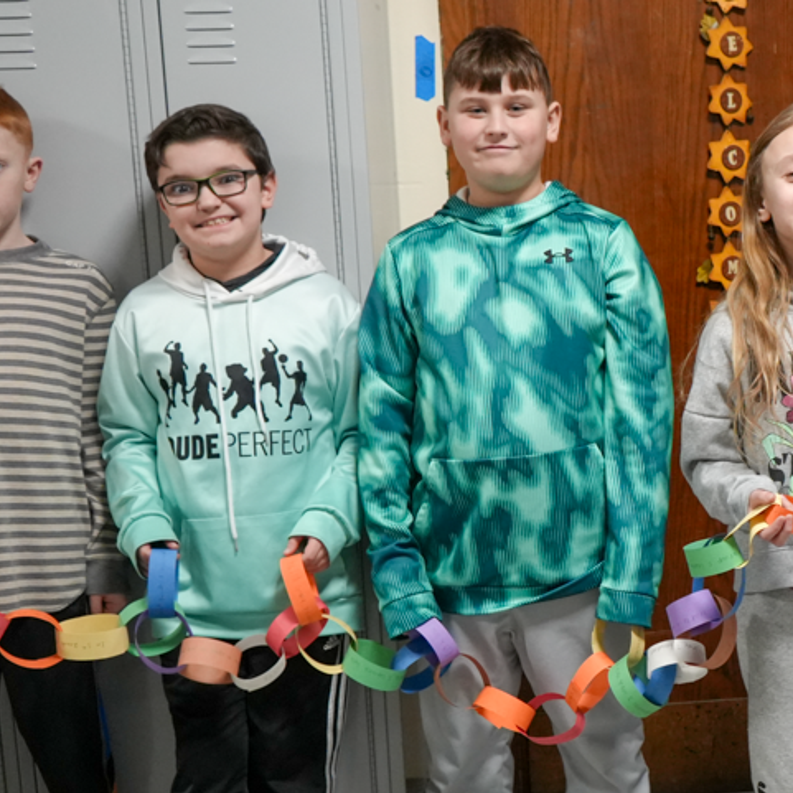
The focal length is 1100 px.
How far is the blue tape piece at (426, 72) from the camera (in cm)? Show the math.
Edges: (425, 36), (424, 101)
Real size ≈ 13.8 cm
Size in pixels = √((425 − 424)² + (101 − 36)²) = 65 px
Depth = focal length × real size ÷ size in pixels = 1100 × 13.8 ÷ 65 = 233.5 cm
